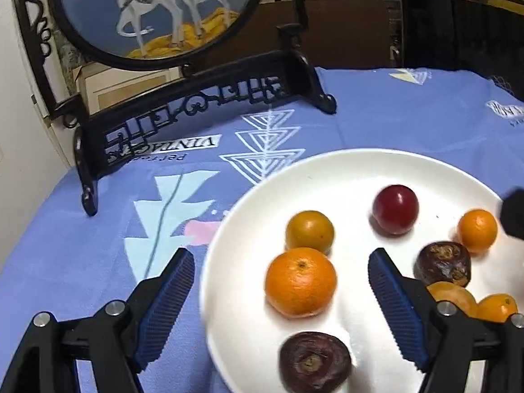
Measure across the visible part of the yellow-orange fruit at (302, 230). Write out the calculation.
True size: about 3.6 cm
Opposite edges: (285, 228), (334, 234)
Apparent size = sqrt((334 - 285)^2 + (234 - 228)^2) = 49 px
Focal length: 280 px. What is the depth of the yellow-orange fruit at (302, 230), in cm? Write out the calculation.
Distance from the camera = focal length * true size / apparent size = 280 * 3.6 / 49 = 20.6 cm
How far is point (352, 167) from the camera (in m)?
0.261
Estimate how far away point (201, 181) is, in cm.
31.2
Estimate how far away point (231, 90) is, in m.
0.398
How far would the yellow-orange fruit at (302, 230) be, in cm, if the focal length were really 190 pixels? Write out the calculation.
Distance from the camera = focal length * true size / apparent size = 190 * 3.6 / 49 = 14.0 cm
